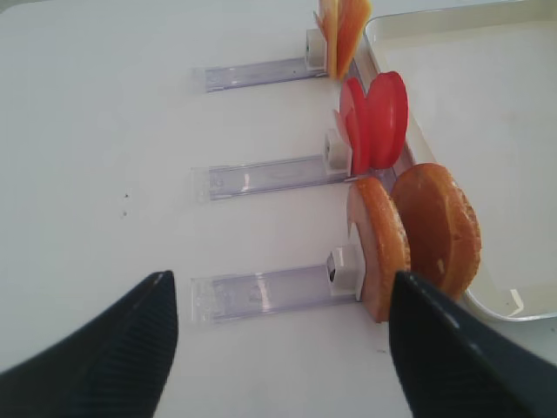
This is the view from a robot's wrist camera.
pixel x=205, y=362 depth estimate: 0.303 m.
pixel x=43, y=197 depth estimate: 0.398 m.
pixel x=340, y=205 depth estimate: 0.376 m.
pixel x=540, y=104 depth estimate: 0.429 m.
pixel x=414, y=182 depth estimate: 0.287 m.
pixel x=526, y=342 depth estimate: 0.301 m.
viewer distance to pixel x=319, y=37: 0.452 m.
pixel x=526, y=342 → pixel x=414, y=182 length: 0.139 m.
